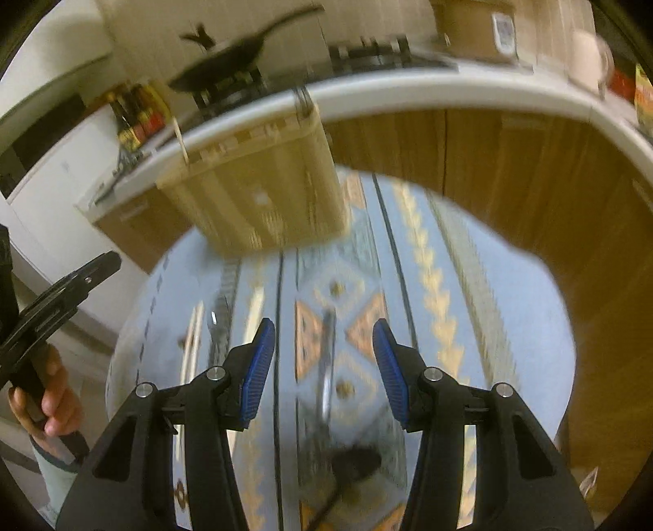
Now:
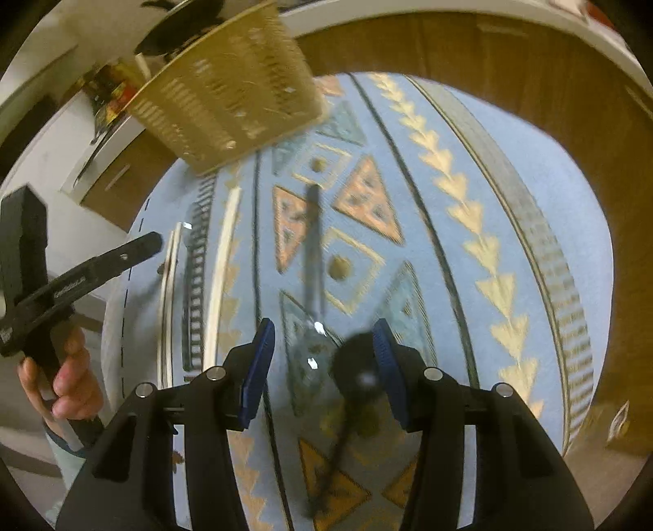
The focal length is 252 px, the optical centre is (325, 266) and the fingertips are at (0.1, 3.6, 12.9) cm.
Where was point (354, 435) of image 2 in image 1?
[341, 501]
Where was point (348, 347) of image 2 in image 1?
[344, 448]
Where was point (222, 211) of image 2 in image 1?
[245, 309]
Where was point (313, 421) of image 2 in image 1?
[312, 491]
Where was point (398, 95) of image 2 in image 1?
[415, 221]
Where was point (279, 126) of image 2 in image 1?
[303, 233]
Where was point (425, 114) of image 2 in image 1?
[435, 248]
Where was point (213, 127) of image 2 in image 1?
[241, 221]
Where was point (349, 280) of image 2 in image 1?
[350, 402]
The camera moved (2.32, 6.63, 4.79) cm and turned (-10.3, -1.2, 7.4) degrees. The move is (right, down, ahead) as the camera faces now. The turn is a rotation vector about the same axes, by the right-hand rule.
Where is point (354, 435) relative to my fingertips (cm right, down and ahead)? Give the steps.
Match in image 1: (341, 501)
Lens distortion: too large to triangulate
Depth by eye ≈ 12.5 cm
Right of the camera ≈ 1.7 cm
Down from the camera ≈ 10.1 cm
From the fingertips = (right, down, depth) − fingertips = (1.7, 10.1, 12.5) − (0.1, 3.6, 12.9) = (1.6, 6.5, -0.4) cm
Between the fingers? no
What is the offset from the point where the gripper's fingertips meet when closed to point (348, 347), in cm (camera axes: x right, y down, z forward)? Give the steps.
Match in image 1: (344, 448)
Lens distortion: too large to triangulate
Depth by eye ≈ 14.8 cm
Right of the camera ≈ 1.4 cm
Down from the camera ≈ 5.0 cm
From the fingertips = (right, down, depth) − fingertips = (1.4, 5.0, 14.8) − (0.1, 3.6, 12.9) = (1.3, 1.4, 1.9) cm
Between the fingers? maybe
